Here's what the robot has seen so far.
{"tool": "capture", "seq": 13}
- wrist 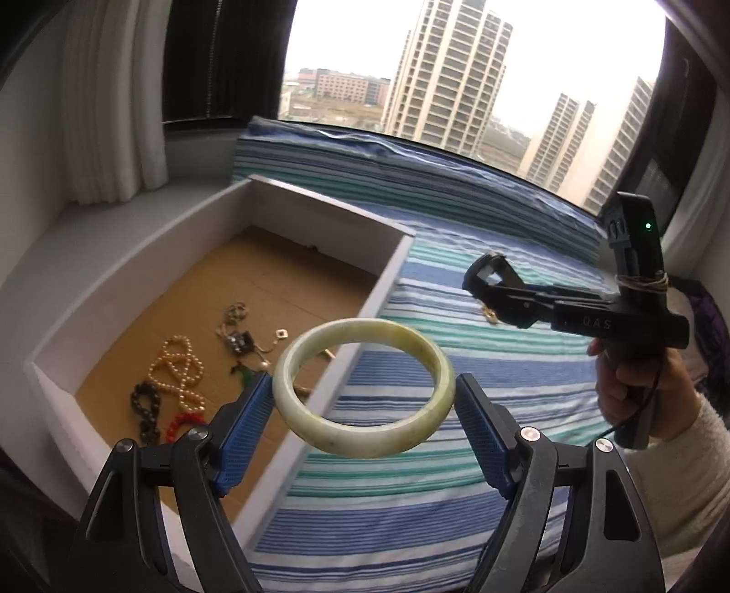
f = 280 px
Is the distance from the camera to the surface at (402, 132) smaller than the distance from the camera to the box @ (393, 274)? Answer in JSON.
{"value": false}
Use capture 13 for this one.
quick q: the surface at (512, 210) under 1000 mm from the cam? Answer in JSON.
{"value": true}
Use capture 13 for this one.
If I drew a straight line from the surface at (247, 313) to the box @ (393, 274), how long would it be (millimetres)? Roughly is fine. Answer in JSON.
{"value_mm": 206}
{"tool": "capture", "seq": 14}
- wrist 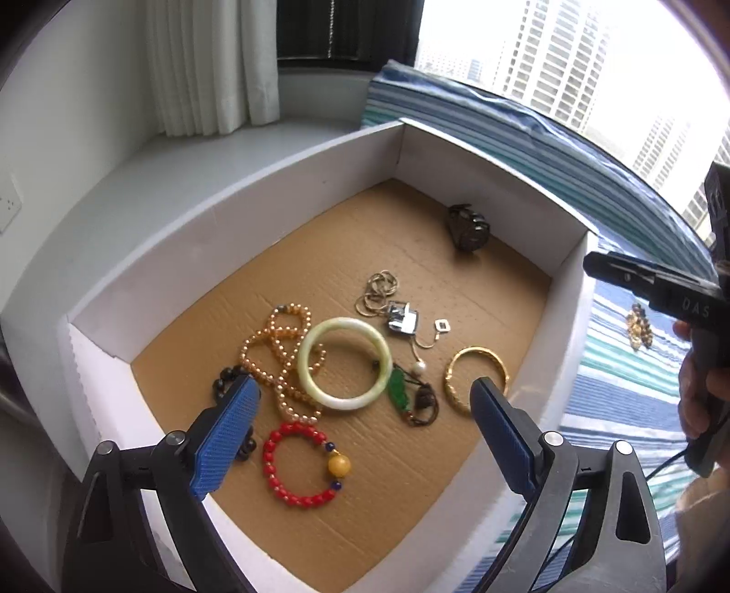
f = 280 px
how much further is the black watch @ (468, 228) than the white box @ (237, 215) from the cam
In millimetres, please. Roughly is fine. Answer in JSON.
{"value_mm": 63}
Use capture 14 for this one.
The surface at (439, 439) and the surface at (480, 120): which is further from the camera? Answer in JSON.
{"value": "surface at (480, 120)"}
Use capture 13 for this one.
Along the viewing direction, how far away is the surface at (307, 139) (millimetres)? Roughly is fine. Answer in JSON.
{"value_mm": 602}
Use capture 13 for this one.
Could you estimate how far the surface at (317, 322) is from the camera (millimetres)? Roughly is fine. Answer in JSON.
{"value_mm": 387}
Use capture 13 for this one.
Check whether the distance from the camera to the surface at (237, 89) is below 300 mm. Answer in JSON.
{"value": false}
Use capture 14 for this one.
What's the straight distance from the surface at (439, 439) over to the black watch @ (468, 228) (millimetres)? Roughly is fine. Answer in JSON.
{"value_mm": 228}
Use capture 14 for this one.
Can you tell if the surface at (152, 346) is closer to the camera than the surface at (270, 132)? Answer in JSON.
{"value": true}
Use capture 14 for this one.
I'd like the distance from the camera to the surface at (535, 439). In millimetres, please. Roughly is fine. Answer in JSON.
{"value_mm": 66}
